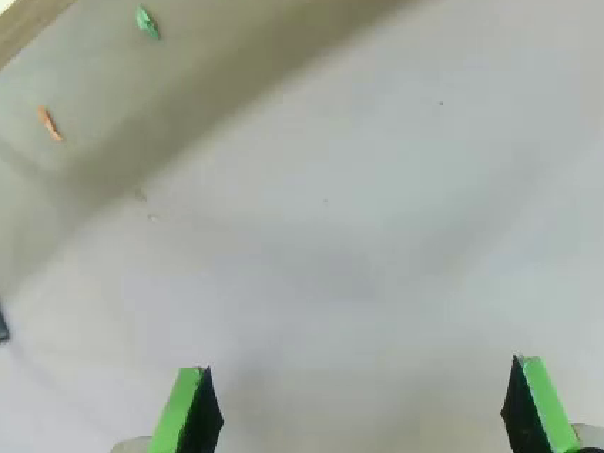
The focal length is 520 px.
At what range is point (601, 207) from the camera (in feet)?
0.702

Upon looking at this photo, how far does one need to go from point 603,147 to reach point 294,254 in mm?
158

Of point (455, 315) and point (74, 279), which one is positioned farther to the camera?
point (74, 279)

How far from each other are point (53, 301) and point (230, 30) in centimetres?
18.0

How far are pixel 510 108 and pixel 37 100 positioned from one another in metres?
0.274

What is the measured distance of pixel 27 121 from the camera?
0.953 feet

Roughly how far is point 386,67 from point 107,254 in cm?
17.4

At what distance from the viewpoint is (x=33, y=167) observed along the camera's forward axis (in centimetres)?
28.5

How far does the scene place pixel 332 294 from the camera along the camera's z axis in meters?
0.238

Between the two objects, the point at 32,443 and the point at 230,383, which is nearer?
the point at 230,383

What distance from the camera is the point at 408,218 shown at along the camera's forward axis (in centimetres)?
23.4

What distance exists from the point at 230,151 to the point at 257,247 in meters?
0.050

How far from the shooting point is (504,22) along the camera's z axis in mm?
233

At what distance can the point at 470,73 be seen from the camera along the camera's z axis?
0.769 ft

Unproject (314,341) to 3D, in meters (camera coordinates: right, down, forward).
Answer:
(0.005, 0.053, 0.237)

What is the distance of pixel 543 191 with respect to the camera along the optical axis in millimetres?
221

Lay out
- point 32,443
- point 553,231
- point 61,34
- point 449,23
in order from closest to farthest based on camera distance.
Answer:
point 553,231
point 449,23
point 32,443
point 61,34

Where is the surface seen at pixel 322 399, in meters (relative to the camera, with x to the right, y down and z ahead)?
(0.009, 0.081, 0.234)

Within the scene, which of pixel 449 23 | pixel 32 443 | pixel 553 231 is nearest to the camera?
pixel 553 231

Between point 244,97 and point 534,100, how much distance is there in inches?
5.69

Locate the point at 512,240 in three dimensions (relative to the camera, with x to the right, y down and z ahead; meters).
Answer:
(0.096, 0.006, 0.222)

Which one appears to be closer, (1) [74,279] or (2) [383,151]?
(2) [383,151]

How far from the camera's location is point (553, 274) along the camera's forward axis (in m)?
0.216
